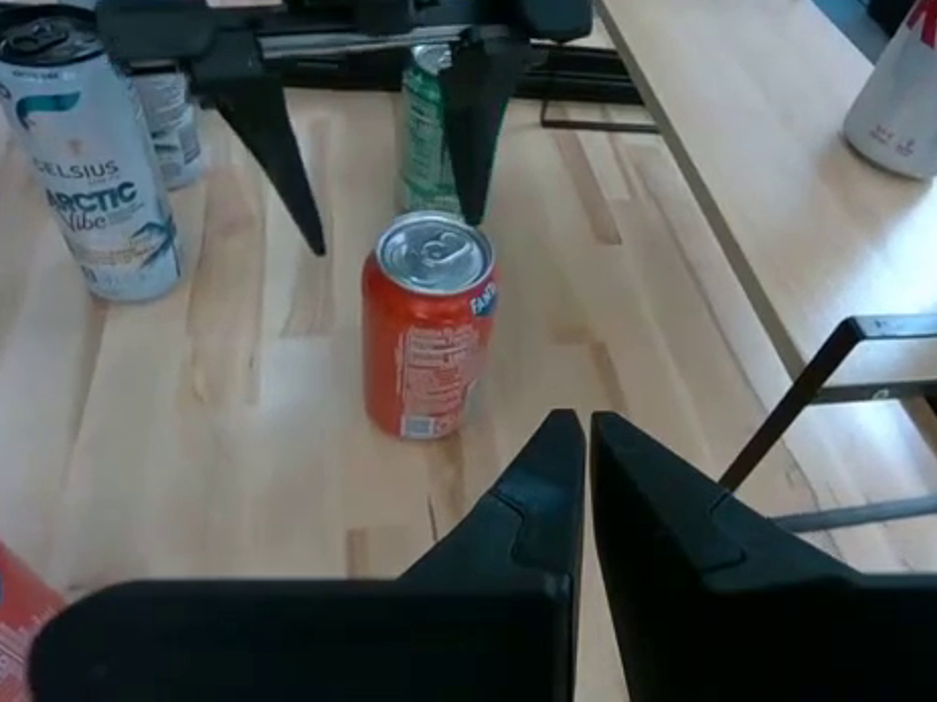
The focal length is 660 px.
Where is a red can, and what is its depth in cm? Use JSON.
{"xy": [430, 266], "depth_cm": 29.6}
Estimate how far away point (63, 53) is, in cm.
29.1
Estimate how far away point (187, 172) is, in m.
0.463
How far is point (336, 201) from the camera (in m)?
0.491
